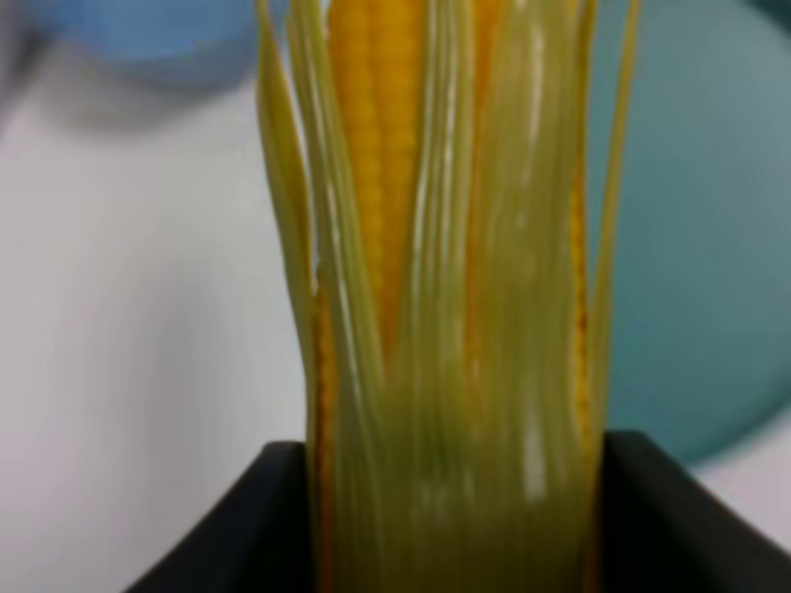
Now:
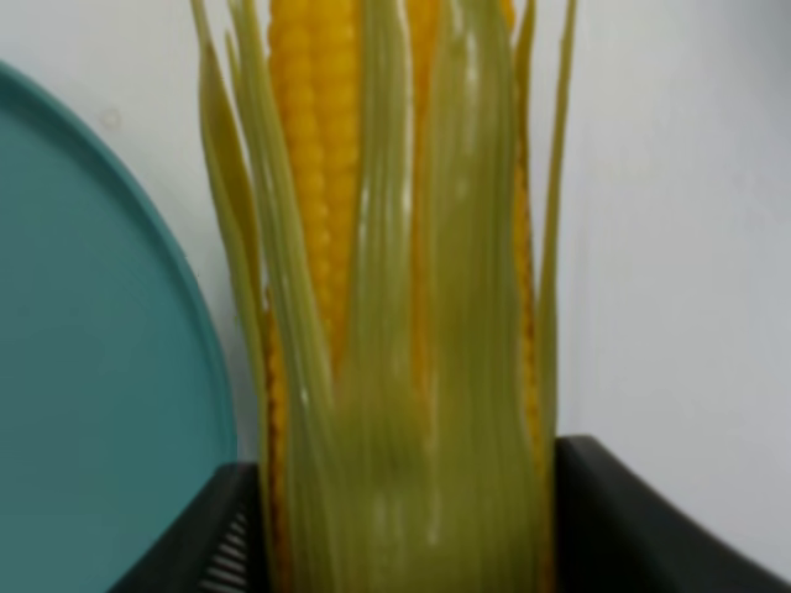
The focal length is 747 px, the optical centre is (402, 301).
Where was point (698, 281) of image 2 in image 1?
out of view
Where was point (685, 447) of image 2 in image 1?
out of view
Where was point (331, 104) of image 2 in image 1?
moved
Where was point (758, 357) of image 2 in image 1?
out of view
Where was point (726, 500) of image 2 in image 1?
out of view
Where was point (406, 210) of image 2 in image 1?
moved
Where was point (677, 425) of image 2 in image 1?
out of view
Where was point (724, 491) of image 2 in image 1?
out of view
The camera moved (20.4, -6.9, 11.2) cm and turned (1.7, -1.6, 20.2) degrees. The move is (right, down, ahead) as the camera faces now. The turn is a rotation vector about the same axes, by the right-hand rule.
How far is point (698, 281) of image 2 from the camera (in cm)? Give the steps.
Same point in image 1: out of view, so can't triangulate
Estimated depth ≈ 18.2 cm
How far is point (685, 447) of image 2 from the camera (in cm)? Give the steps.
Same point in image 1: out of view, so can't triangulate
Estimated depth ≈ 18.0 cm
